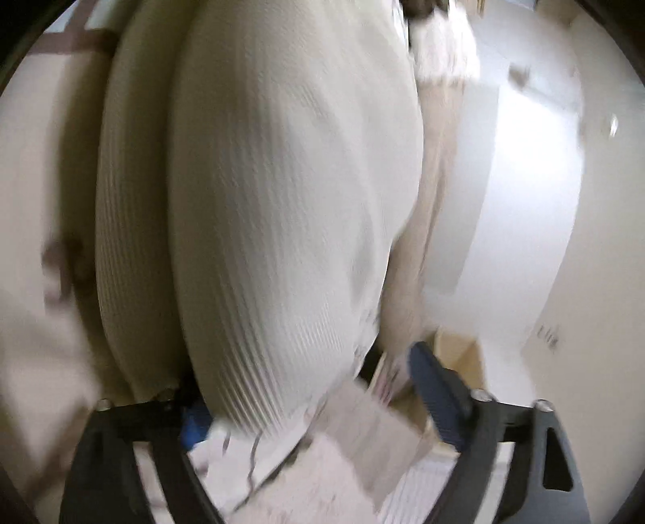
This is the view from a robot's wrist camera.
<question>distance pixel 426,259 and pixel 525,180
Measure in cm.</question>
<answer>about 67.2 cm</answer>
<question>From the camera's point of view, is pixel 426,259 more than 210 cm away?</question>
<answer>no</answer>
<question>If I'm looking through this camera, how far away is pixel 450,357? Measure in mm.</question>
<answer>about 1215 mm</answer>
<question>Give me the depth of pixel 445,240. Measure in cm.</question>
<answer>about 109.7 cm</answer>
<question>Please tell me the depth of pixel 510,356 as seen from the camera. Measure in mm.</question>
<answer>about 1108 mm</answer>
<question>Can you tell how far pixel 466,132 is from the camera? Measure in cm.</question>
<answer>about 87.8 cm</answer>
